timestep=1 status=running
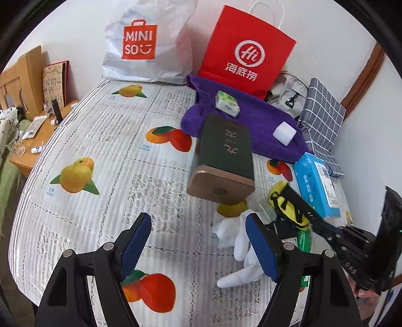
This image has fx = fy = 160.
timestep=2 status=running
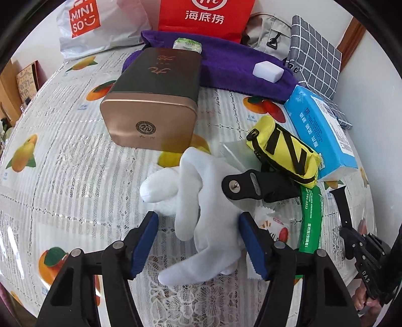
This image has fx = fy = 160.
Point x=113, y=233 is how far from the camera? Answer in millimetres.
109 mm
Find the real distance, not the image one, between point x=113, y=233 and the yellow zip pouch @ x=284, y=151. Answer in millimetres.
186 mm
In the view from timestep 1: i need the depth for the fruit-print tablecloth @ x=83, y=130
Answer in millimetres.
215 mm
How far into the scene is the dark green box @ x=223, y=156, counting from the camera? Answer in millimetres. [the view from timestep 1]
190 mm
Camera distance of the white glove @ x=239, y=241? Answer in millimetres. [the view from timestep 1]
175 mm
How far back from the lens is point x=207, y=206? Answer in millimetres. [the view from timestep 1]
218 mm
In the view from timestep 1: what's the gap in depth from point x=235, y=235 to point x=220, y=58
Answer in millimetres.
152 mm
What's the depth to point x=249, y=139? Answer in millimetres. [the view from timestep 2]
153 mm
